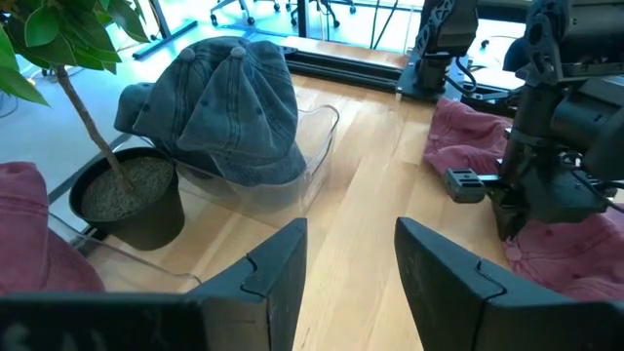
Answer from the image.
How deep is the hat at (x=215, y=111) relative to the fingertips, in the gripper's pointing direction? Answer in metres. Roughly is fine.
0.25 m

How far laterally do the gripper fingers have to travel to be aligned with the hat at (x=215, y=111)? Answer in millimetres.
119 mm to the left

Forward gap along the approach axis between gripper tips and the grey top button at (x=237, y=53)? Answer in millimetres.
290 mm

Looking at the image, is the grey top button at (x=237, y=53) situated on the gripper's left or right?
left

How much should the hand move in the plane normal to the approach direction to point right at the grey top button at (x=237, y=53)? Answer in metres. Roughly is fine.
0.10 m to the left, then 0.07 m up

